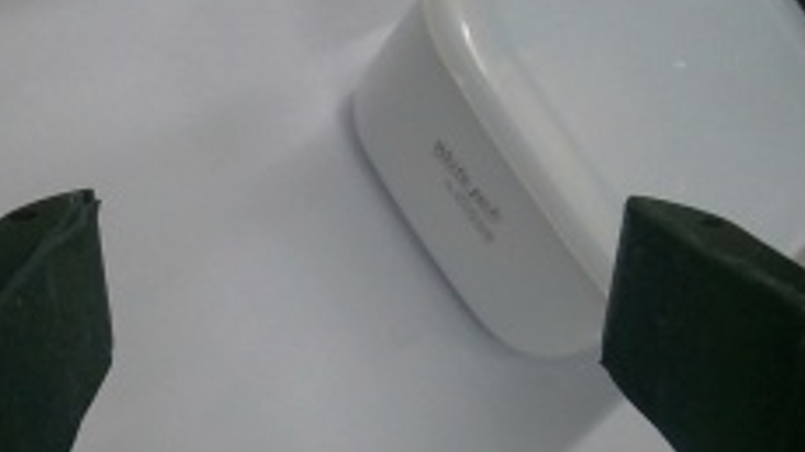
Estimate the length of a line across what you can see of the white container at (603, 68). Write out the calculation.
Actual size ≈ 13.2 cm
Edges: (399, 209), (797, 10)
Size in the image = √((797 − 399)² + (209 − 10)²) = 445 px
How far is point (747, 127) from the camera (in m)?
0.197
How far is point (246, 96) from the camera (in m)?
0.222
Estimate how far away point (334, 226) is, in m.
0.219
